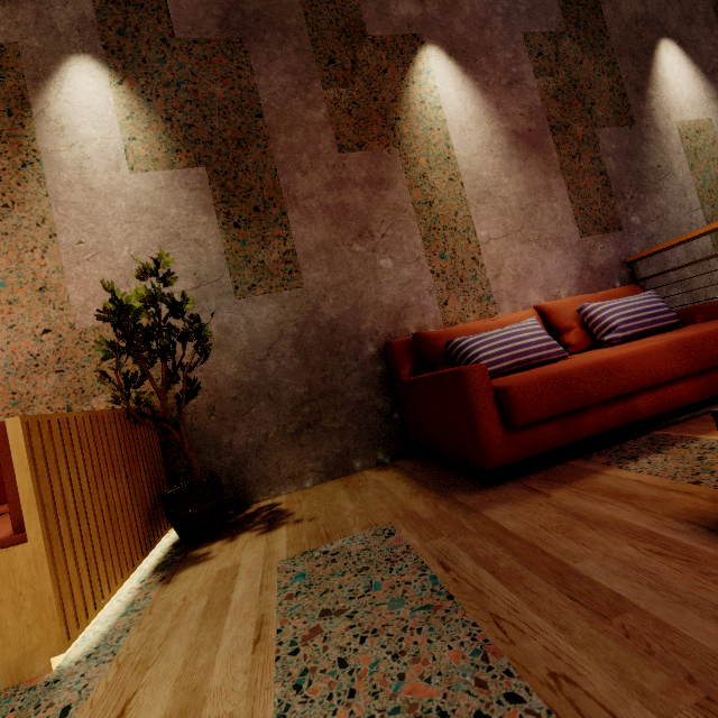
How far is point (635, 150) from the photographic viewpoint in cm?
345

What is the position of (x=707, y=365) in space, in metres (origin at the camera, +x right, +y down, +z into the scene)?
(1.86, 0.03, 1.92)

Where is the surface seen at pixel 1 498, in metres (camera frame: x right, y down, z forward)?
(-2.04, 0.80, 2.05)

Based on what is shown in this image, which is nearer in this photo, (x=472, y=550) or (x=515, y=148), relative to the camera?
(x=472, y=550)

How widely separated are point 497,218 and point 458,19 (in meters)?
1.84

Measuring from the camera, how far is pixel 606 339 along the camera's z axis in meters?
2.40

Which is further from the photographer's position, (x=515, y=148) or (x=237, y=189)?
(x=515, y=148)

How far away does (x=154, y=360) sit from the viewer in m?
2.10

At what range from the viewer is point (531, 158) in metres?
3.19

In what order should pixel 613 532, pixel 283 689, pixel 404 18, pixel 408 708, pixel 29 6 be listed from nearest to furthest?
pixel 408 708 < pixel 283 689 < pixel 613 532 < pixel 29 6 < pixel 404 18

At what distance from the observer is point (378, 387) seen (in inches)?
106

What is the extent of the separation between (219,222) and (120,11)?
168cm

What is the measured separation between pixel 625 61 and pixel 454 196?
2.49 meters

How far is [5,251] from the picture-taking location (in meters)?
2.28

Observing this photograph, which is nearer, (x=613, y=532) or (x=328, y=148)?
(x=613, y=532)

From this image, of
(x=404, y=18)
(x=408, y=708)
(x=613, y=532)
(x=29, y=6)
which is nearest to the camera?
(x=408, y=708)

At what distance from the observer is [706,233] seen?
2.67m

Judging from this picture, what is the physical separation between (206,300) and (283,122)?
1.50 m

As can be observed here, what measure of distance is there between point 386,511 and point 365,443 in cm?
89

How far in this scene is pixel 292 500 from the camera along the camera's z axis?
2289 millimetres

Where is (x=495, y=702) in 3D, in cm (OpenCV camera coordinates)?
(26, 65, 68)

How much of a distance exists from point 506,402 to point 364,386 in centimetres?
119

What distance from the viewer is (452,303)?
2.89 metres
